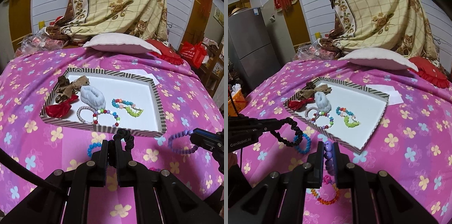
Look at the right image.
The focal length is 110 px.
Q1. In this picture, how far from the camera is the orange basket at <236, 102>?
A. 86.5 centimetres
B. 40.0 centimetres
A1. B

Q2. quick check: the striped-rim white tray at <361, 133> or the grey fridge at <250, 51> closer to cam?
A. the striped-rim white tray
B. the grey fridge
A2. A

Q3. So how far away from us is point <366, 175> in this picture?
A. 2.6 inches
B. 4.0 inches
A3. A

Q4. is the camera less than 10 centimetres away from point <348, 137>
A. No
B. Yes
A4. A

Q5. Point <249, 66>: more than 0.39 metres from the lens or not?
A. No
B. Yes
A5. B

